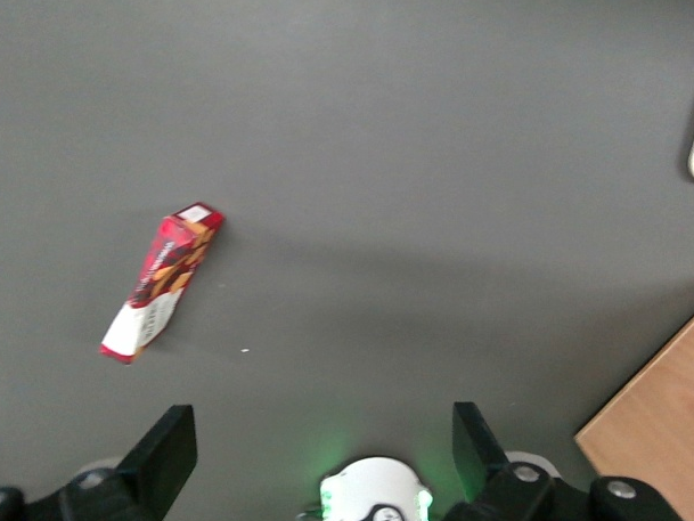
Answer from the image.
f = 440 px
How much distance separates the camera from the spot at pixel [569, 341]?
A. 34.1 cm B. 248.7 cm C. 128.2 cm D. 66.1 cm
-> D
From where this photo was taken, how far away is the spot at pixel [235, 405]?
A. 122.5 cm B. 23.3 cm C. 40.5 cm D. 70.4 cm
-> D
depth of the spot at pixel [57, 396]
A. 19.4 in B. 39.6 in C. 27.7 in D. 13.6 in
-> C
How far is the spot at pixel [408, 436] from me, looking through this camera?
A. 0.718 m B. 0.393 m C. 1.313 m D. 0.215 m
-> A
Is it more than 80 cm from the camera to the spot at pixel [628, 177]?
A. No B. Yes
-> A
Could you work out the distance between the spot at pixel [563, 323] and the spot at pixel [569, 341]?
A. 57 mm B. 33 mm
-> B
